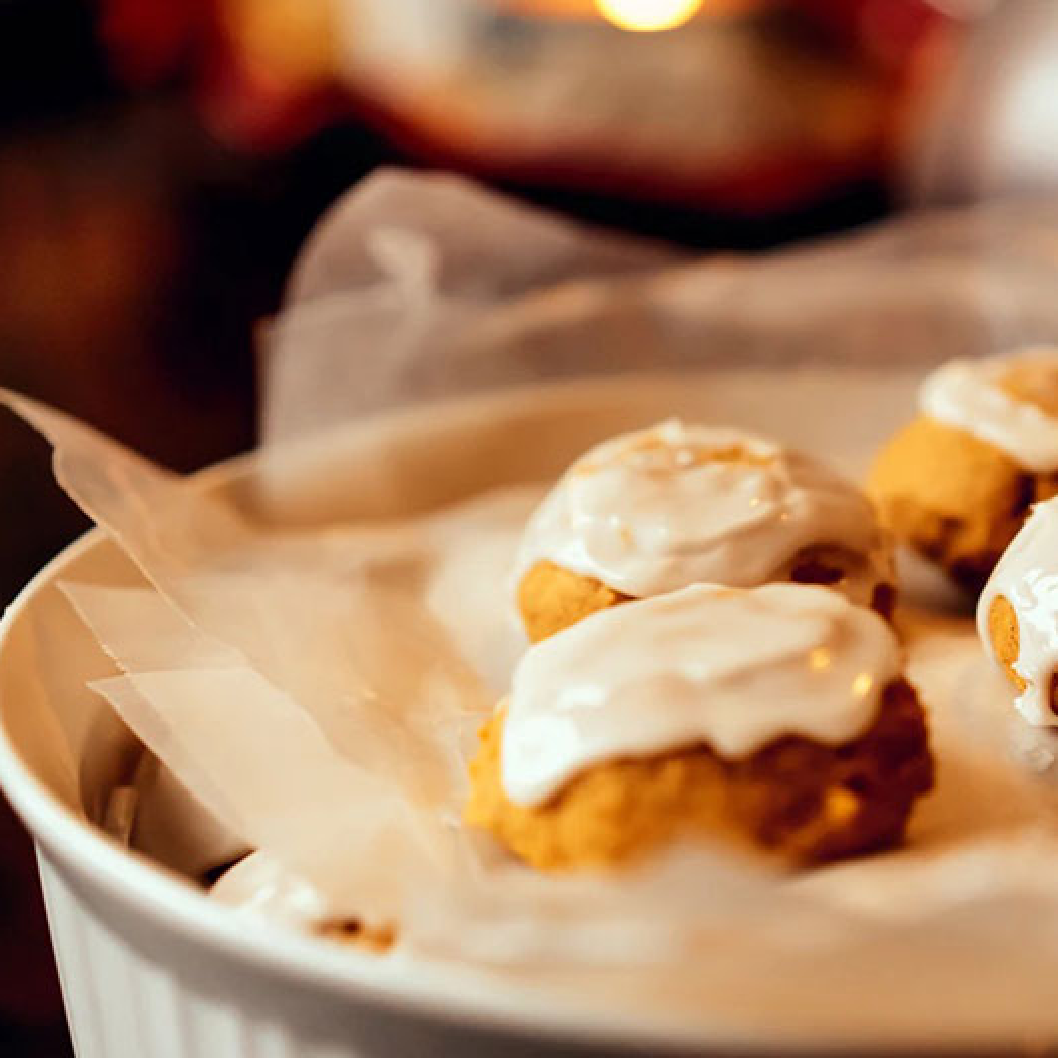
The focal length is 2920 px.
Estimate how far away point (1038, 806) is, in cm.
42.0
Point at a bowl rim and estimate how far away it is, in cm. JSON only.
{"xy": [788, 1044], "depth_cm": 33.1}
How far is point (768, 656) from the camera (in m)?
0.394
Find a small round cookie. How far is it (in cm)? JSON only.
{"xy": [706, 730], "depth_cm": 38.5}
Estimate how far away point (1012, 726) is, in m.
0.445
